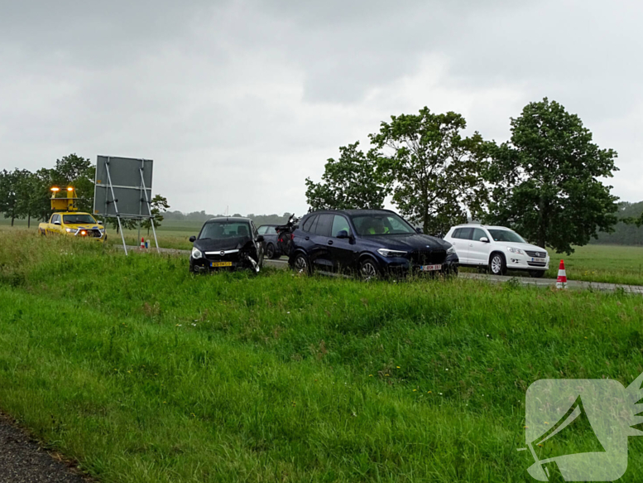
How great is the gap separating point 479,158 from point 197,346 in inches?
1264

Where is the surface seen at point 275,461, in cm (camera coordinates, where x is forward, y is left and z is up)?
(447, 34, -160)

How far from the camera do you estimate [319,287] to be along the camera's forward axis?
1195 centimetres

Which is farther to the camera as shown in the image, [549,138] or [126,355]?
[549,138]

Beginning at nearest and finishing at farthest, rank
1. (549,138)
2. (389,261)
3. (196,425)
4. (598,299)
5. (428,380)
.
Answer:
(196,425) → (428,380) → (598,299) → (389,261) → (549,138)

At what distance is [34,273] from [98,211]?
4402mm

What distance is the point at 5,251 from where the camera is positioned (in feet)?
68.2

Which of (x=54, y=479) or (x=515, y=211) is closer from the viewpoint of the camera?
(x=54, y=479)

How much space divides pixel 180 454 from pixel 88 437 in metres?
0.81

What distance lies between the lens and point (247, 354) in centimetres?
805

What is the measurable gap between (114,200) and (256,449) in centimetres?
1869

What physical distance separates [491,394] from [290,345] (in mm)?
3442

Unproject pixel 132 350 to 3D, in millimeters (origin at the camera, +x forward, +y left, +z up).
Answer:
(8028, 2494, -1444)

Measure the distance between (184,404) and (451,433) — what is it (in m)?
2.55

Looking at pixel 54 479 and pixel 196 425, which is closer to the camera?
pixel 54 479

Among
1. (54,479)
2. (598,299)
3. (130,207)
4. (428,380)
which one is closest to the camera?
(54,479)

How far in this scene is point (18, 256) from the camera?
66.1 ft

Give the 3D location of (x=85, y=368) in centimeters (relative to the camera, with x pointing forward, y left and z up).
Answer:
(713, 278, -149)

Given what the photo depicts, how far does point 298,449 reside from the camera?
478 cm

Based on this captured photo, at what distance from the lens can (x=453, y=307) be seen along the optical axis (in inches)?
355

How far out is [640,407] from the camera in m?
5.71

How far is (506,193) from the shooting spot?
115 ft

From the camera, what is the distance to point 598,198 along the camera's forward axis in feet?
107
